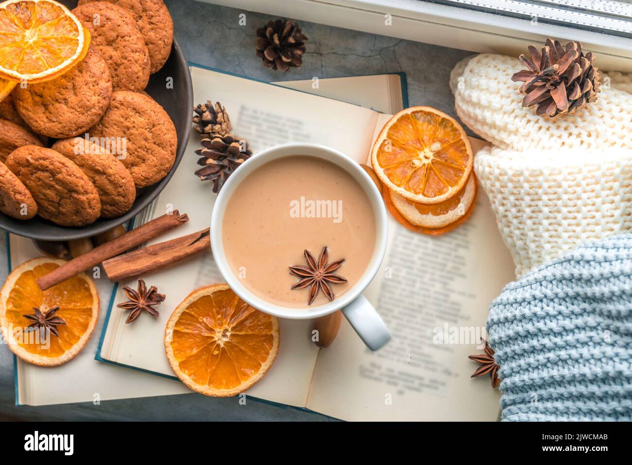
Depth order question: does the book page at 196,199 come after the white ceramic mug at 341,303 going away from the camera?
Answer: yes
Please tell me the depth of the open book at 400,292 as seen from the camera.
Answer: 41.6 cm
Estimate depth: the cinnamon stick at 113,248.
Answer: 41.4 cm
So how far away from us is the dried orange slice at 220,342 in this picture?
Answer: 40.8 cm
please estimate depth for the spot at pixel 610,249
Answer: 34.8 cm
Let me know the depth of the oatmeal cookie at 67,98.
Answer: 36.6 cm
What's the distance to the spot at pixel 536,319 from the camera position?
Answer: 36.1 cm
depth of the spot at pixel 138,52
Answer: 37.8 cm
